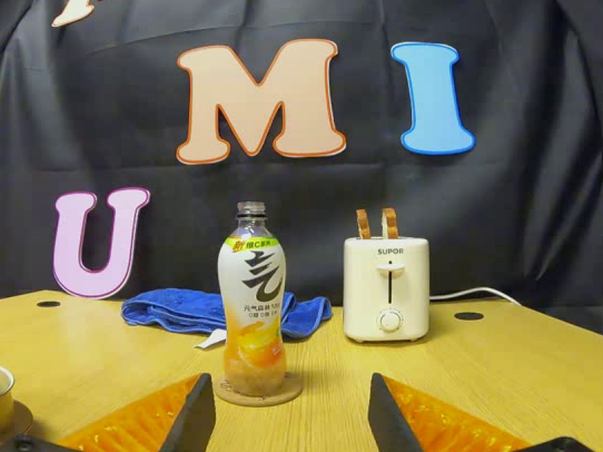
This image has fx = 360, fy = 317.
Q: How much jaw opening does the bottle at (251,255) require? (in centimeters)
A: about 5.5 cm
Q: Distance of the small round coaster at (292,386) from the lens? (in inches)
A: about 14.0 in
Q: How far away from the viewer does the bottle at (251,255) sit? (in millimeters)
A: about 307 mm
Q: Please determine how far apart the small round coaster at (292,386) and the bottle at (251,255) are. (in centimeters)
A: about 18.1 cm
